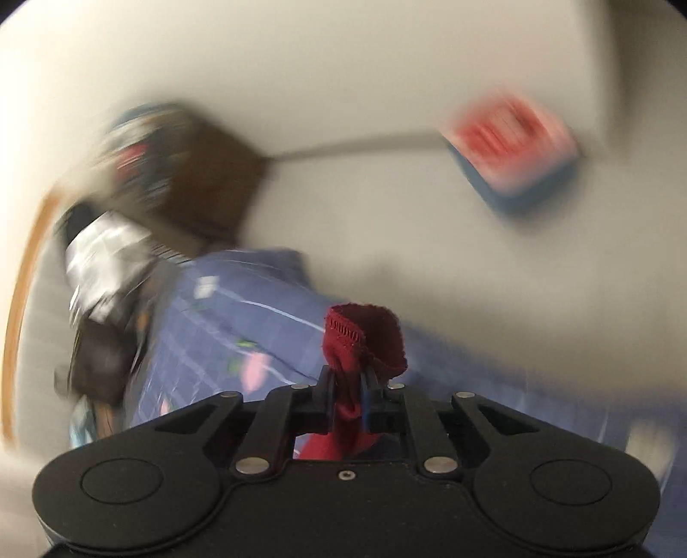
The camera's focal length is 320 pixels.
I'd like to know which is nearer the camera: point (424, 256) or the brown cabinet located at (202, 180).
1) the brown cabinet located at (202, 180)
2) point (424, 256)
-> 2)
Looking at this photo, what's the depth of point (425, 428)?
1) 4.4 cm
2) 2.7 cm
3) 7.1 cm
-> 3)
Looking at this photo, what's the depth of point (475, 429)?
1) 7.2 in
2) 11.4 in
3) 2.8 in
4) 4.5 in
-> 3)
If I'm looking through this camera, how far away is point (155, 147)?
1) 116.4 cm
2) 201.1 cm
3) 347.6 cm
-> 1)
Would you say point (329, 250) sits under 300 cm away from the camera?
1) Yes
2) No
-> 1)
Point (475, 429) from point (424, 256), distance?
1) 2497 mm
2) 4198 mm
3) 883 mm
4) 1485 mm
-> 3)
